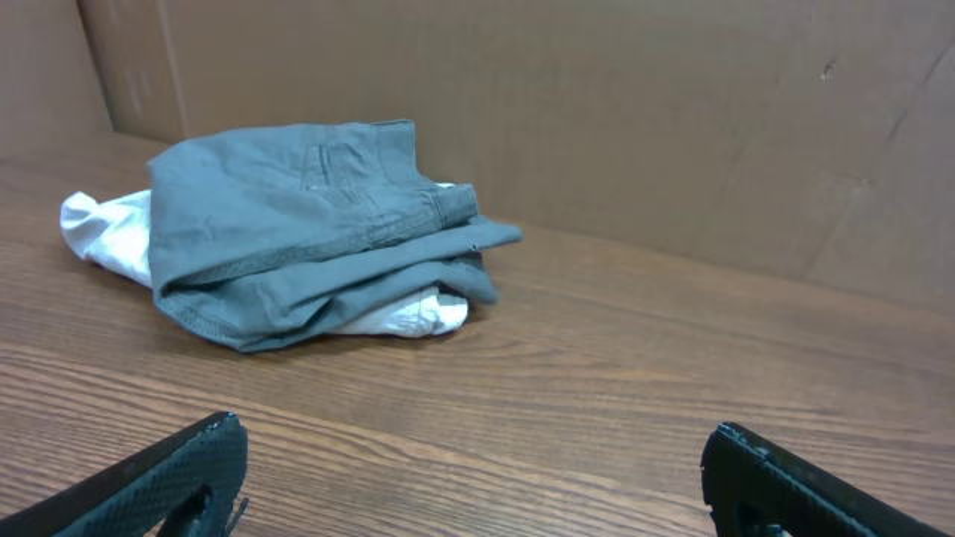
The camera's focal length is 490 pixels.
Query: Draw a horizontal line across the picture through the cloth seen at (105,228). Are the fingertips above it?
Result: No
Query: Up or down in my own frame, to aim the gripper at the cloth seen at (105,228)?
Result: Down
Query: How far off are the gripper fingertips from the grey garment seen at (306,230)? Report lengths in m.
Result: Roughly 0.305 m
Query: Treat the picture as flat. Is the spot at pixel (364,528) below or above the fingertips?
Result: Below
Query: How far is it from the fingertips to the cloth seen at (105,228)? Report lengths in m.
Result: Roughly 0.392 m
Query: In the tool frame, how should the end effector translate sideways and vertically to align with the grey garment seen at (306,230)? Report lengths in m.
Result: 0.130 m left, then 0.061 m down
